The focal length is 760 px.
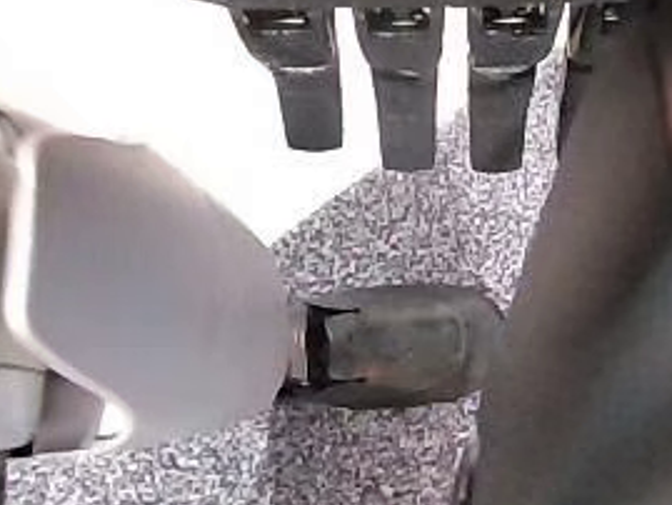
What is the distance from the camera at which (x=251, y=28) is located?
12.9 cm

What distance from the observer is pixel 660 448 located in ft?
0.207

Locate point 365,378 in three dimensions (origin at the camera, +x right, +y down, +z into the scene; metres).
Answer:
(0.018, 0.070, 0.427)

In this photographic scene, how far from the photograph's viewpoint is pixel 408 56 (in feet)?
0.488

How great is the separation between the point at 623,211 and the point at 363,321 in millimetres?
372

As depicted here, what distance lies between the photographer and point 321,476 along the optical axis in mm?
460

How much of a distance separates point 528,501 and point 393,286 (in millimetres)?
385

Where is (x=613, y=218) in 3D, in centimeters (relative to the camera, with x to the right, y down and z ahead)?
(2.3, -0.3, 6.1)

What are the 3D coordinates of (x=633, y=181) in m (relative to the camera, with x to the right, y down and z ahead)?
(0.024, -0.006, 0.059)

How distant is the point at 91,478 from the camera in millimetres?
486

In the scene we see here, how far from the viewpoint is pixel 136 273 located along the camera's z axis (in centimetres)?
13.7

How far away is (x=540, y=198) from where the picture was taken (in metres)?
0.459

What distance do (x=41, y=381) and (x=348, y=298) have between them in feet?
1.016

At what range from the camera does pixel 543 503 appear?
0.242 ft

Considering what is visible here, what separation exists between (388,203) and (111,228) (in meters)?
0.359

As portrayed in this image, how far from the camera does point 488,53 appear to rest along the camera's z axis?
14.8 cm
